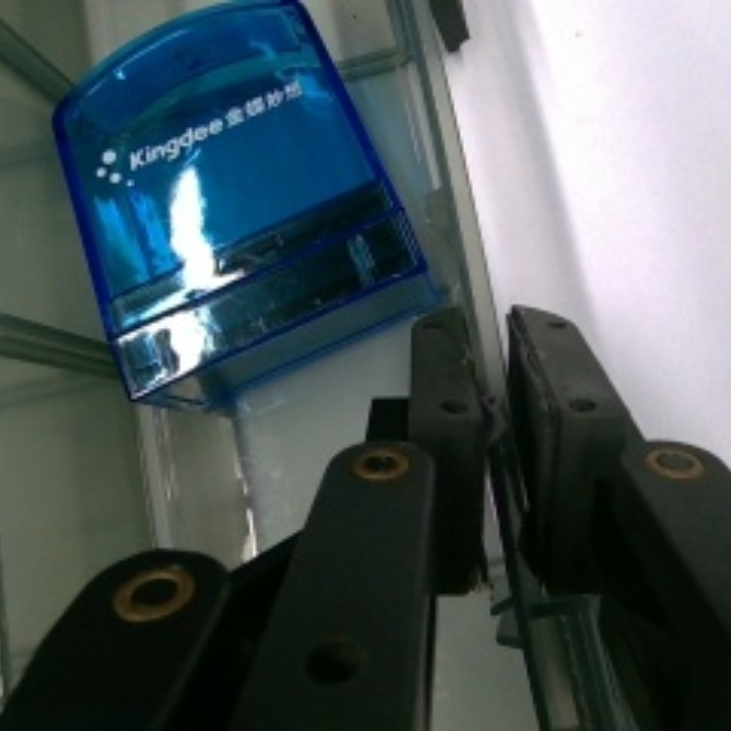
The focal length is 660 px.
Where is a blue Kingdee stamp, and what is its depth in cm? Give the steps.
Position in the image: (233, 196)
Edge pixels: (136, 40), (298, 364)
Size in pixels = √((298 - 136)² + (364 - 40)²) = 362 px
Real size ≈ 6.0 cm
Depth = focal length × real size / size in pixels = 660 × 6.0 / 362 = 10.9 cm
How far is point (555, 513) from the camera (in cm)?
7.8
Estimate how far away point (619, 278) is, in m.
0.12
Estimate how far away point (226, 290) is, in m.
0.10
